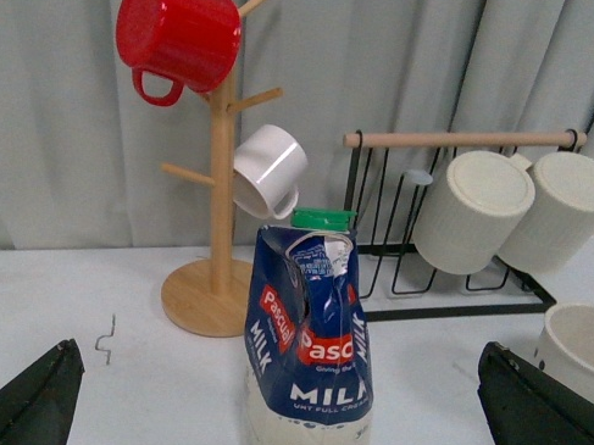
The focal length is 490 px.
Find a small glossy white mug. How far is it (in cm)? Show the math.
Location: (483, 195)
Endpoints: (431, 263), (508, 159)
Size in the image = √((508 − 431)² + (263 − 159)²) = 129 px
True size ≈ 11.5 cm
Distance = focal length × true size ÷ size in the image = 490 × 11.5 ÷ 129 = 43.7 cm
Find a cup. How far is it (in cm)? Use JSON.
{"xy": [176, 31], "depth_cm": 32.6}
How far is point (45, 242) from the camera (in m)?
0.592
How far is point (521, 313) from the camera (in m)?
0.513
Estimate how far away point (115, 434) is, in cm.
37.6
